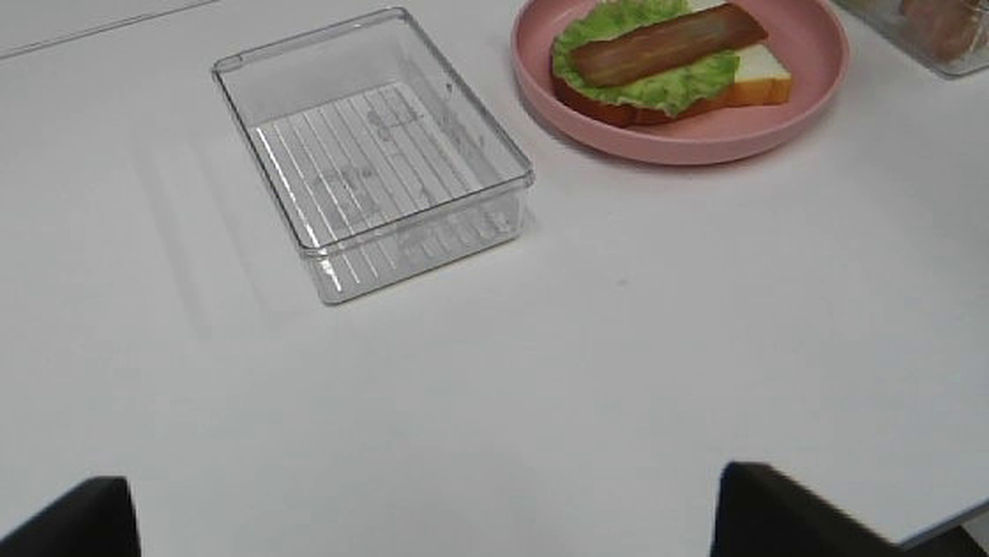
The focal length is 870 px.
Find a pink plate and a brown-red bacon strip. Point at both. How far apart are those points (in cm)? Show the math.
Pink plate: pixel (806, 34), depth ≈ 57.9 cm
Brown-red bacon strip: pixel (673, 43), depth ≈ 55.8 cm
Difference in the image plane ≈ 9.4 cm
Depth difference = 57.9 - 55.8 = 2.1 cm
Distance = √(difference in the image plane² + depth difference²) = √(9.4² + 2.1²) = 9.6 cm
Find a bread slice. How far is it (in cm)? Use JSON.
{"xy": [763, 82], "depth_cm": 54.3}
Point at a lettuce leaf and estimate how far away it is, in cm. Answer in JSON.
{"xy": [673, 91], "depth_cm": 53.6}
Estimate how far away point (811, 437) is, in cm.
40.5
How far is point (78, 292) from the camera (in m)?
0.495
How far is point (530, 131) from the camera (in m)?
0.564
